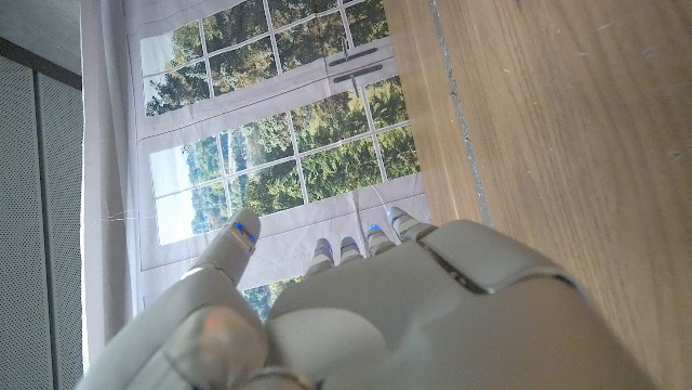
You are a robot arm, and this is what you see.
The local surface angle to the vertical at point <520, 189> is 90°.
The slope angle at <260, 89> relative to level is 90°.
